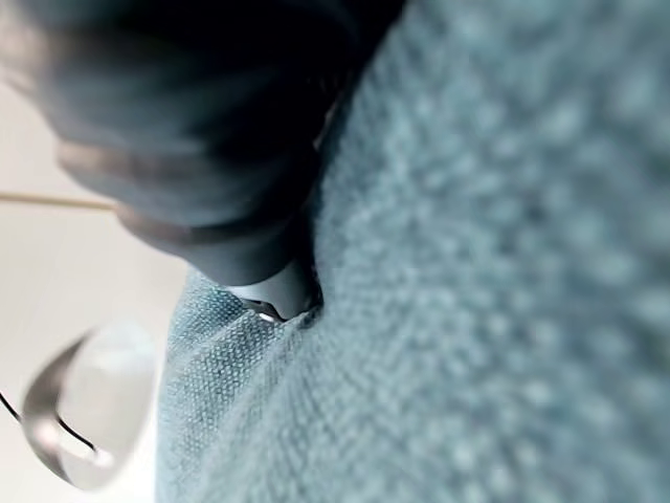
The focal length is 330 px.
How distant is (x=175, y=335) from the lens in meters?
0.123

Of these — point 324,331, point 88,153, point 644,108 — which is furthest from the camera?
point 324,331

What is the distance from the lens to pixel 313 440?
2.89 inches

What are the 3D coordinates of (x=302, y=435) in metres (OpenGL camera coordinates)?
(-0.004, -0.039, -0.076)

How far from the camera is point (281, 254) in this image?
84mm

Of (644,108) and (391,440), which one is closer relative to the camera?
(644,108)

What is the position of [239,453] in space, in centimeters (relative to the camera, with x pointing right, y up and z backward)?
(-2.2, -5.1, -9.1)

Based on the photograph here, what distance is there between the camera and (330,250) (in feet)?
0.272

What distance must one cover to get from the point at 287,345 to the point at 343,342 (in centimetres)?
2.4

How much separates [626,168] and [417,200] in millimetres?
28

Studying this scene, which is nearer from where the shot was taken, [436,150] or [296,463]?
[436,150]

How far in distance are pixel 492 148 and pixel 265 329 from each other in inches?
3.06

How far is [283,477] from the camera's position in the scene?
0.077 metres

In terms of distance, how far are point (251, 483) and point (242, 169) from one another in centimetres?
7.6

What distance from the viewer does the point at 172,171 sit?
0.197ft

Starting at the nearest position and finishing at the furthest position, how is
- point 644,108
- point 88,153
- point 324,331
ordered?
point 644,108, point 88,153, point 324,331

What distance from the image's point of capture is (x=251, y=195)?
67 millimetres

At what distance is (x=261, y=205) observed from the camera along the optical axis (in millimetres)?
72

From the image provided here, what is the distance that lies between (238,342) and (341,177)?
6.3 cm

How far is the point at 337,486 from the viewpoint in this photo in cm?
6.8

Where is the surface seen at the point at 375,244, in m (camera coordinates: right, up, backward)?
(0.012, 0.005, -0.069)

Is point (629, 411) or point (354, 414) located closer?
point (629, 411)

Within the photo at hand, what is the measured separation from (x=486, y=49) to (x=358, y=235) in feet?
0.127
